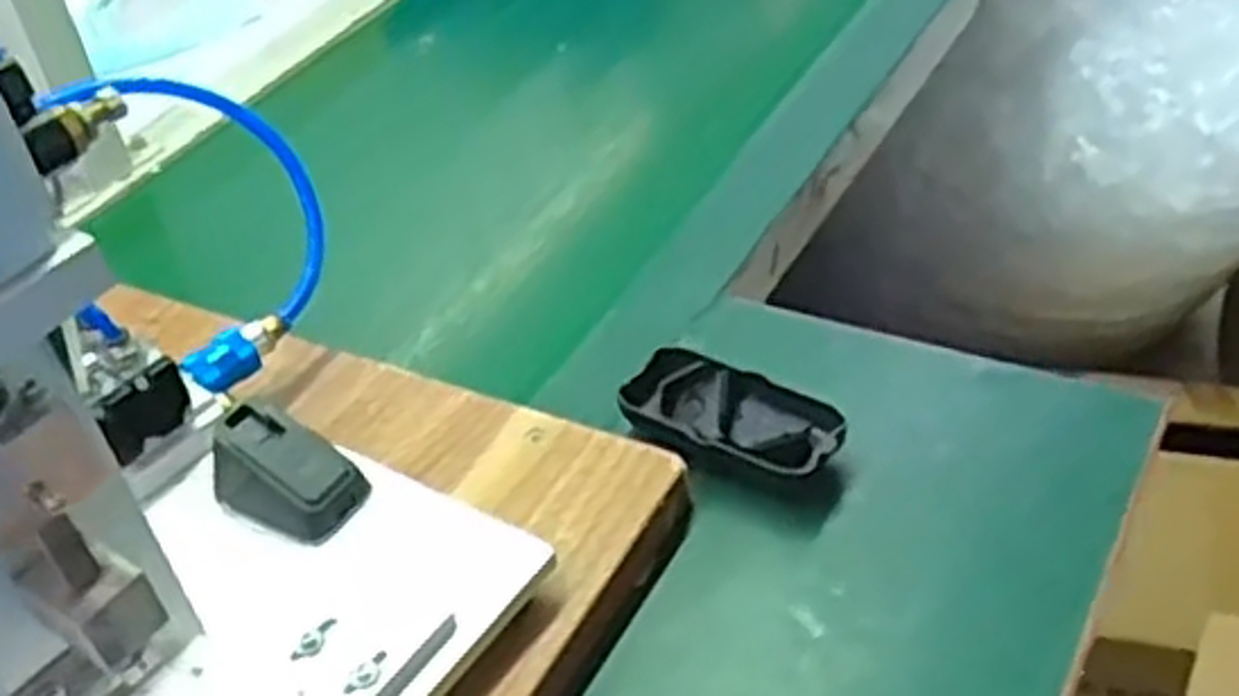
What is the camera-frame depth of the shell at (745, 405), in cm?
63.4
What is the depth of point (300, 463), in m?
0.55
